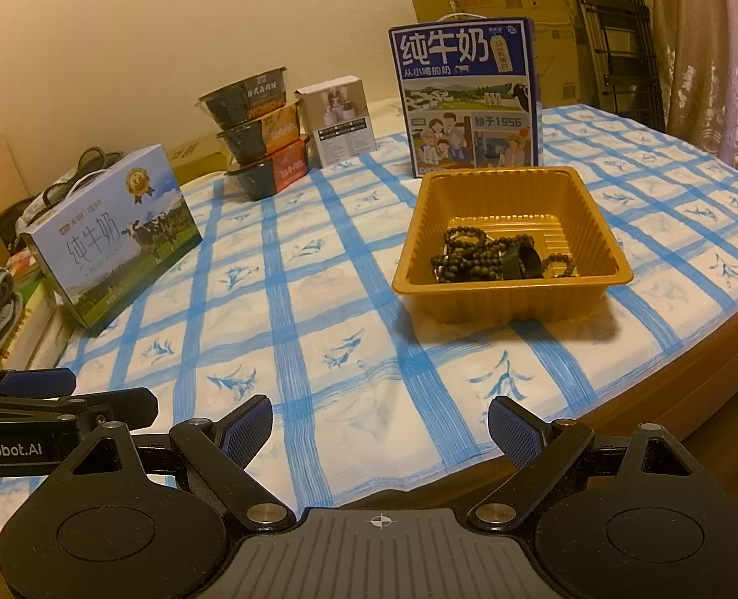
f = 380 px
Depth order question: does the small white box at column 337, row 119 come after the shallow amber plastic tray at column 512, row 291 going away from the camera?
yes
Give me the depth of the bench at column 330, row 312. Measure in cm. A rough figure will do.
around 43 centimetres
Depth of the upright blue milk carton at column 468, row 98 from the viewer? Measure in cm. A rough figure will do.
around 55 centimetres
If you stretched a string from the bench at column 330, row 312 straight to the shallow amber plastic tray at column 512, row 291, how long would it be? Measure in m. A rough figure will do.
around 0.20 metres
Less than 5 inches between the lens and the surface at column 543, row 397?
no
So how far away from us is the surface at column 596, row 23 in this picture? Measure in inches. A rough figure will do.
around 44 inches
